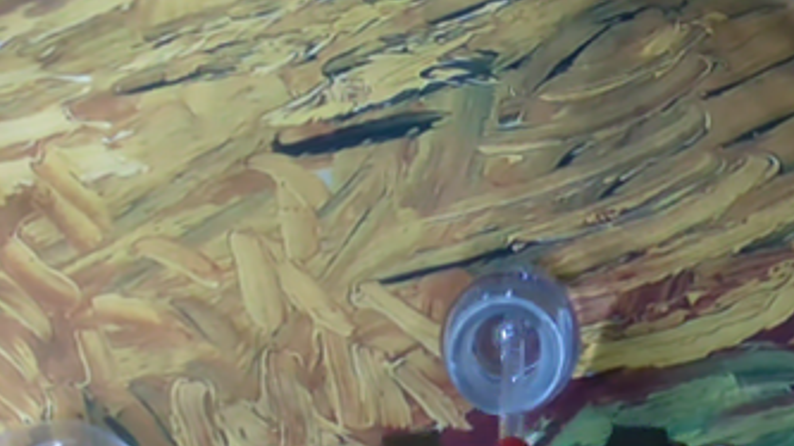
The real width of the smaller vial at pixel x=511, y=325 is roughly 4 centimeters.
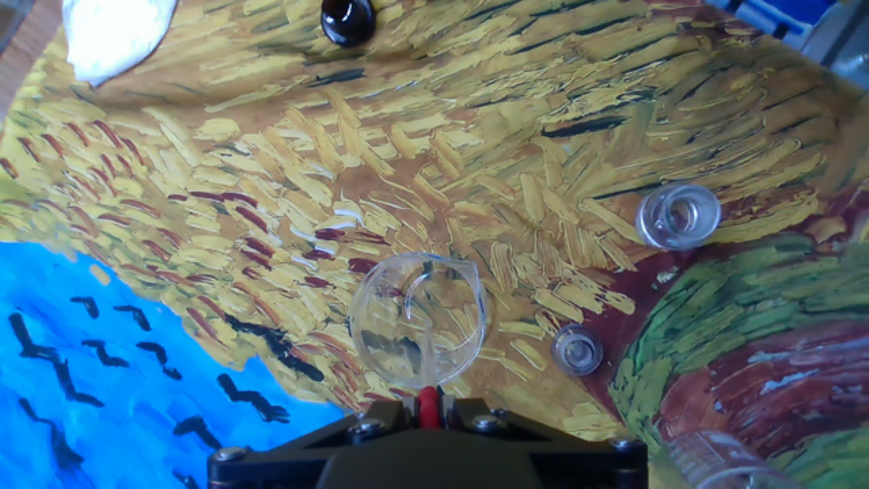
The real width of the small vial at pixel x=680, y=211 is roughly 6 centimeters.
